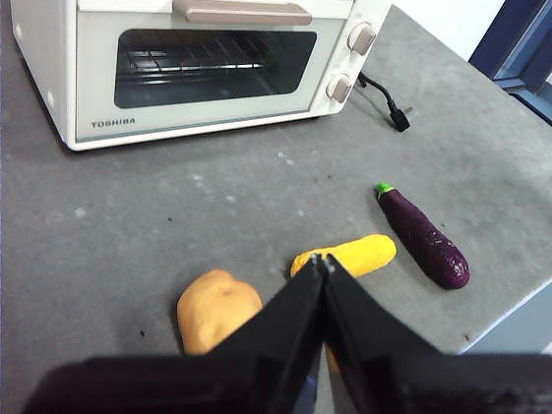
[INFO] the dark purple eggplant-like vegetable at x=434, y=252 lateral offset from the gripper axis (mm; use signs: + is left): -127
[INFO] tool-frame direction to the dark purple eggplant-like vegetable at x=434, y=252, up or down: down
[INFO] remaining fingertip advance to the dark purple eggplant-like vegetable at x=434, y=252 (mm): 345
